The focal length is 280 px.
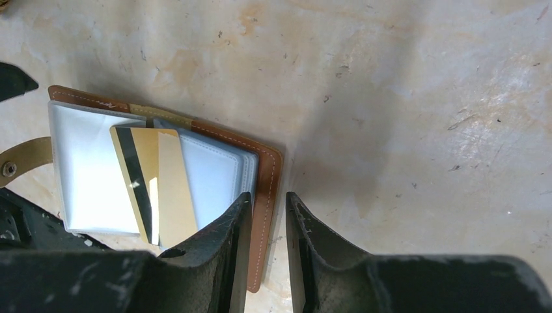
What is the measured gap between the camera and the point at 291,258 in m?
0.13

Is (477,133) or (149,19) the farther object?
(149,19)

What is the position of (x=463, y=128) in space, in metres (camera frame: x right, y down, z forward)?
(0.073, -0.012, 0.109)

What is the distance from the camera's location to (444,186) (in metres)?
0.12

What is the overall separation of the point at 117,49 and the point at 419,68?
0.535 ft

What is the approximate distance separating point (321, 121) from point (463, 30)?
0.06 metres

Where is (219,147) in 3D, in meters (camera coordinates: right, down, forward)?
(-0.030, -0.006, 0.148)

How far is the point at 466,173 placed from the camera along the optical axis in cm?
11.5

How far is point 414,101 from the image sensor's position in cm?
11.3

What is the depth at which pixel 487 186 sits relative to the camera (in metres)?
0.11

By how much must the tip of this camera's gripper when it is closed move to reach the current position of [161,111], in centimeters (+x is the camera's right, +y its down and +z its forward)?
(-6.3, -4.8, 1.5)

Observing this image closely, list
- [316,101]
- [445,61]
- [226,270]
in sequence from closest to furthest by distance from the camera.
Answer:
1. [226,270]
2. [445,61]
3. [316,101]

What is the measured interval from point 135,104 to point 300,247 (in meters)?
0.14

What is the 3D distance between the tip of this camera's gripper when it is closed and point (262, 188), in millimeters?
6

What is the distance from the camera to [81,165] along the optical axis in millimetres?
181

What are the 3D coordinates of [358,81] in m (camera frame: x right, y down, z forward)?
(0.035, -0.033, 0.119)

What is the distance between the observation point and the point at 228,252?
79mm

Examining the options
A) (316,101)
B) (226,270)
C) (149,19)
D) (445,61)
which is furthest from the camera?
(149,19)

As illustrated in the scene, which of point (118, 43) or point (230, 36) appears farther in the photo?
point (118, 43)

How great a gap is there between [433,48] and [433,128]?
0.03 meters

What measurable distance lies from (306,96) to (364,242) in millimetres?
80

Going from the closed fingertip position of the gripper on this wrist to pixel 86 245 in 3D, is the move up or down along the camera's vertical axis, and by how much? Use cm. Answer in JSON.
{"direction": "down", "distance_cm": 6.3}

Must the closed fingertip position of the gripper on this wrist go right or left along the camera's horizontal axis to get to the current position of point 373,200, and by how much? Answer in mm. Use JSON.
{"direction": "right", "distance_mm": 51}

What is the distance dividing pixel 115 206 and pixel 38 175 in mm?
130

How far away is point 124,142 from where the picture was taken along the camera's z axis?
0.17 metres

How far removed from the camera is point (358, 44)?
114mm

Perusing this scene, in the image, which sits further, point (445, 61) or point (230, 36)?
point (230, 36)
